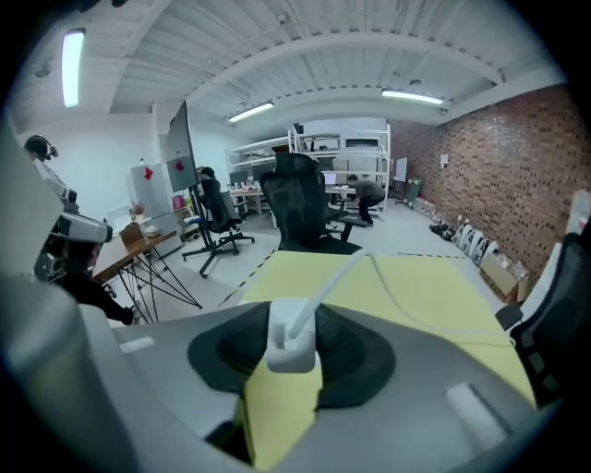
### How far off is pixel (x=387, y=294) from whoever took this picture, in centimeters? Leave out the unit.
26.5

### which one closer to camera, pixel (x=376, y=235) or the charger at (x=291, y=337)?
charger at (x=291, y=337)

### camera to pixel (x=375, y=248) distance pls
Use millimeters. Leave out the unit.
1813

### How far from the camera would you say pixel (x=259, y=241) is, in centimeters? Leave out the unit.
221.1

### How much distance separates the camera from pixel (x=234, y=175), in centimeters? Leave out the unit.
323.8

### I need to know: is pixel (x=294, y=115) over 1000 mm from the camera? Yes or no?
yes

